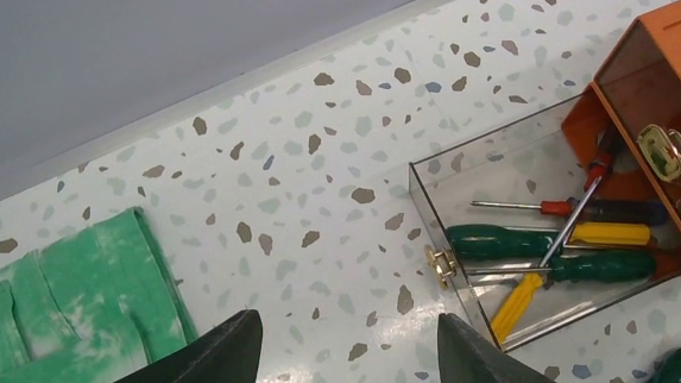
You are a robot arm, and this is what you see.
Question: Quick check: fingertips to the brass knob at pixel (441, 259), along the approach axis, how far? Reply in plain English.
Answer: Around 0.157 m forward.

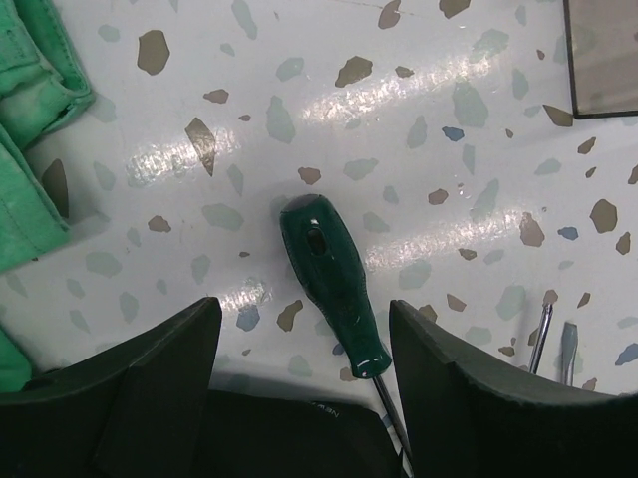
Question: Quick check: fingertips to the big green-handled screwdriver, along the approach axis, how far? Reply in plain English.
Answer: Around 0.031 m forward.

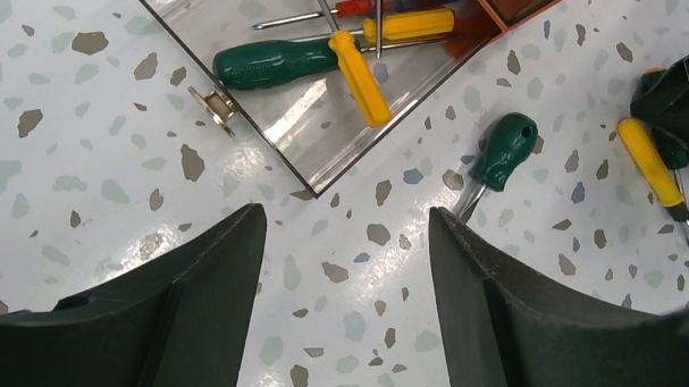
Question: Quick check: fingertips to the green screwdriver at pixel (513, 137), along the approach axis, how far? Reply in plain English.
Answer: Around 0.135 m forward.

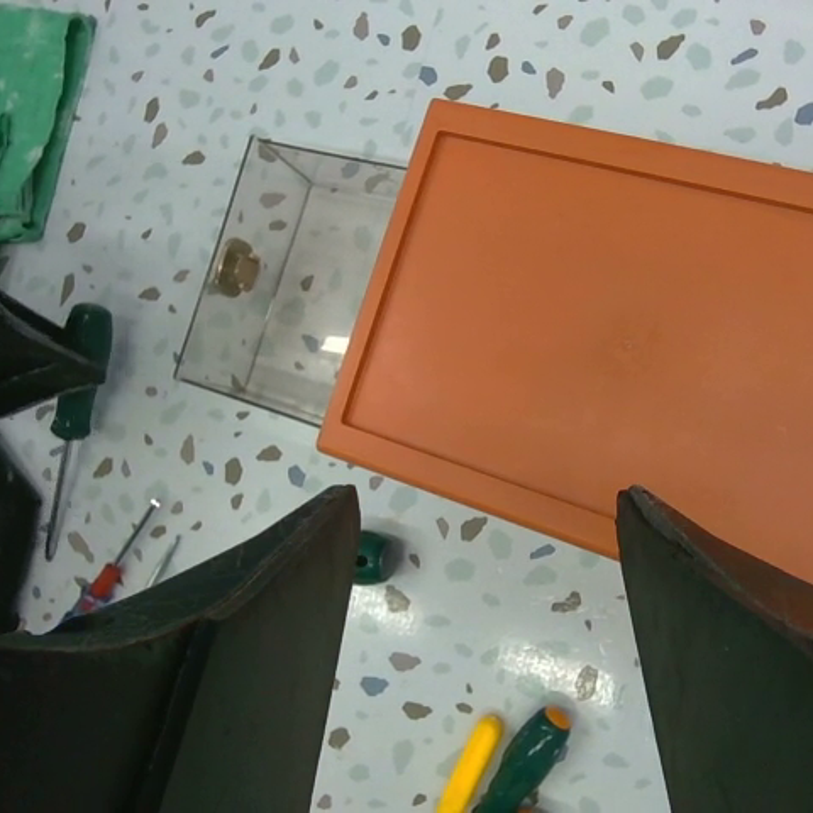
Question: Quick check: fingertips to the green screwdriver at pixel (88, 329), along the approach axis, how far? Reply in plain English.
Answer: Around 0.258 m forward.

